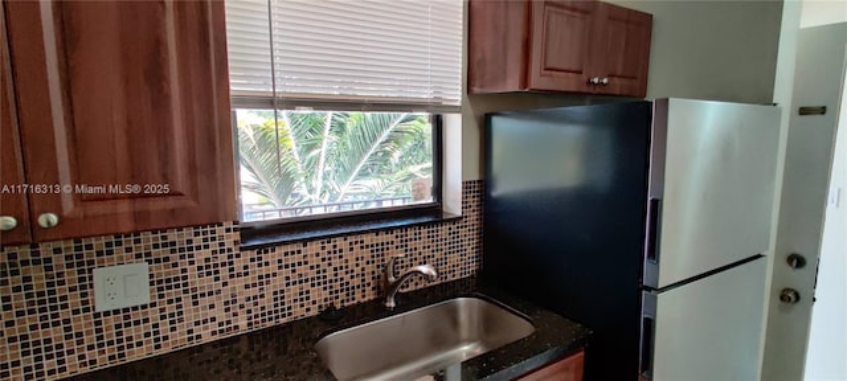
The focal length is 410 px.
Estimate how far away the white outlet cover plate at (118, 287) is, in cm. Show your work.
Edges: (92, 286), (149, 286)
Real size ≈ 15.4 cm
Size in pixels = 149 − 92 = 57 px
Distance = focal length × real size ÷ size in pixels = 410 × 15.4 ÷ 57 = 110.8 cm
